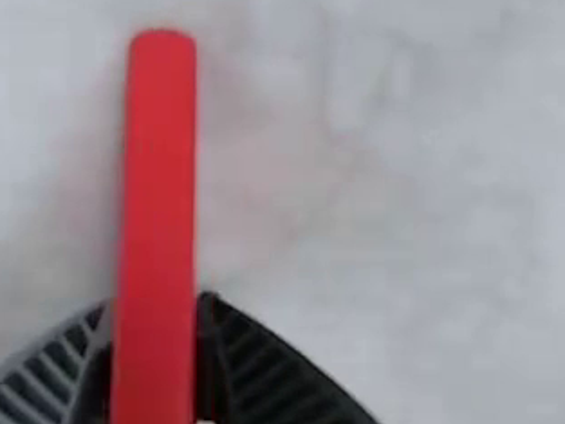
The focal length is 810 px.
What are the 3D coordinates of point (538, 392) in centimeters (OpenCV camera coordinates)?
(3.9, 2.8, 13.4)

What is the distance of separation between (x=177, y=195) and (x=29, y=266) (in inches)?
1.16

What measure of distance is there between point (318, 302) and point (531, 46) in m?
0.05

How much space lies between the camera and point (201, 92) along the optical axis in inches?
4.19

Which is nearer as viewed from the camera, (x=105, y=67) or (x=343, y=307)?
(x=105, y=67)

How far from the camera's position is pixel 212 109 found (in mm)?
108

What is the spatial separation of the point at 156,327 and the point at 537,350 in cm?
6.3

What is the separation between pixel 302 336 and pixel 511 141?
0.04 meters

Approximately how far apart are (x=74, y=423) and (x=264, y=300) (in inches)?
1.40

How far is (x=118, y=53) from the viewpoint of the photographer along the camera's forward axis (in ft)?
0.34

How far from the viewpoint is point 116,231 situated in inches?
4.49

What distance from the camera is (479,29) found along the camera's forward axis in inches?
4.22

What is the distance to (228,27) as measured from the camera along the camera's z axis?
103 mm

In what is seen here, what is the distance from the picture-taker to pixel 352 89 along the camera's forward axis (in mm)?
109

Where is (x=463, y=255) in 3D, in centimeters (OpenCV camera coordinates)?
(2.6, 0.6, 12.2)

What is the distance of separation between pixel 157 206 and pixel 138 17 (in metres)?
0.02

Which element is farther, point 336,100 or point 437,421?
point 437,421

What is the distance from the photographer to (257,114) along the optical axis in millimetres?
109

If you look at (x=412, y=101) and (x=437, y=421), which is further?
(x=437, y=421)

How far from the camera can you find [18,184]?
0.11 metres

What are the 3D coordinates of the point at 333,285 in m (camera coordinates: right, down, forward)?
(0.007, 0.011, 0.122)
